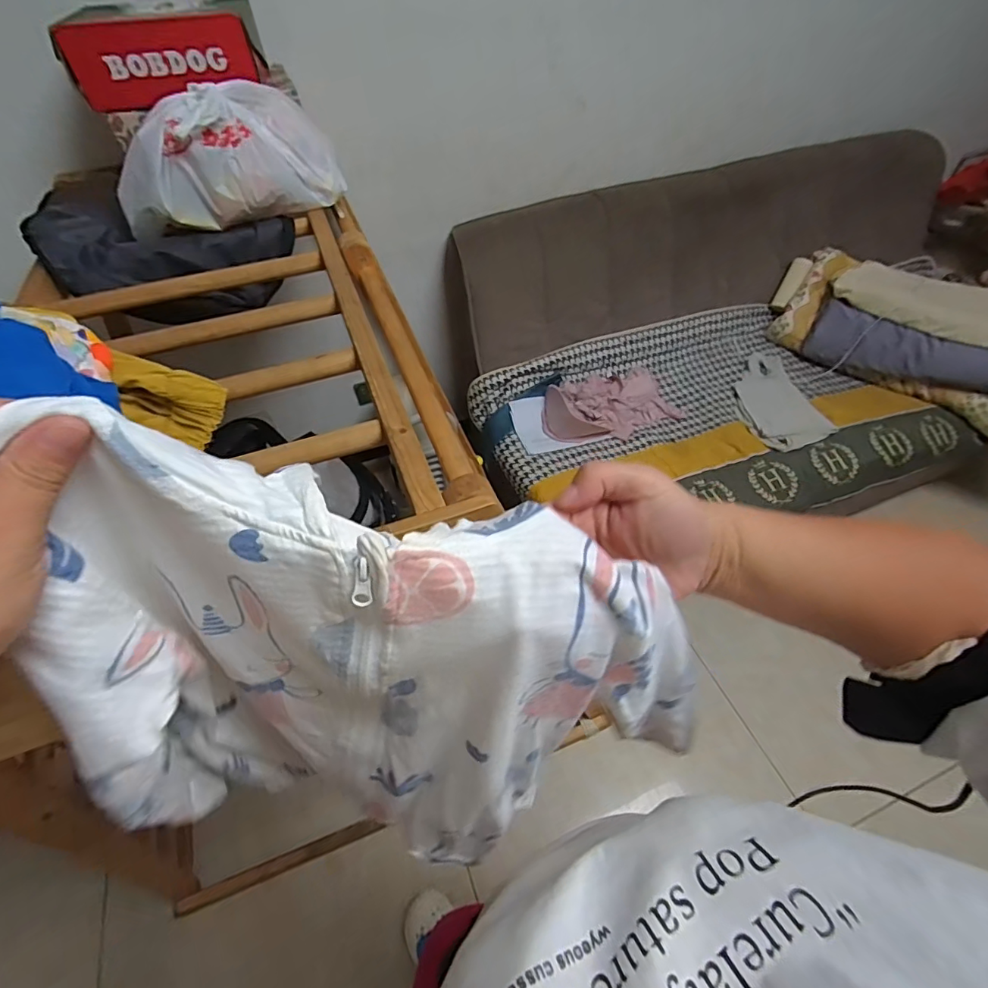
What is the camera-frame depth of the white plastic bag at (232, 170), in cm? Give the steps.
Opposite edges: (117, 194), (332, 148)
Actual size across the line of sight: about 35.9 cm
Apparent size = sqrt((332 - 117)^2 + (194 - 148)^2) = 220 px
Focal length: about 490 px
Depth = focal length * actual size / apparent size = 490 * 35.9 / 220 = 80.0 cm
